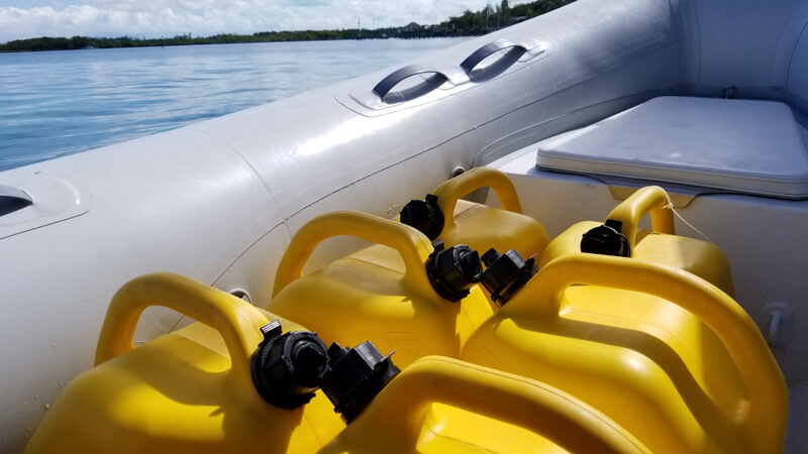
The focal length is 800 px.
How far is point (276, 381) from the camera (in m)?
0.790
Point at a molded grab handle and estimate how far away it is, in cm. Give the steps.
Position in the image: (188, 305)
Edge pixels: (109, 309), (267, 323)
Size in the image = √((267 - 109)² + (323 - 309)²) = 159 px
Actual size ≈ 17.1 cm
Depth = focal length × actual size / size in the image = 800 × 17.1 / 159 = 86.0 cm
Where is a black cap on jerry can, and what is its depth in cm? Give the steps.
Position in the image: (288, 366)
Edge pixels: (283, 408), (293, 331)
Size in the image = √((293 - 283)² + (408 - 331)²) = 78 px
Actual size ≈ 7.7 cm
Depth = focal length × actual size / size in the image = 800 × 7.7 / 78 = 79.0 cm
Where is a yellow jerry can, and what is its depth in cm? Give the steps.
Position in the image: (382, 289)
Edge pixels: (279, 266), (491, 311)
Size in the image = √((491 - 279)² + (311 - 266)²) = 217 px
Actual size ≈ 28.2 cm
Depth = focal length × actual size / size in the image = 800 × 28.2 / 217 = 104.0 cm
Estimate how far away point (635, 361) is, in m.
0.872
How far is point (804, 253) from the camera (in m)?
1.338
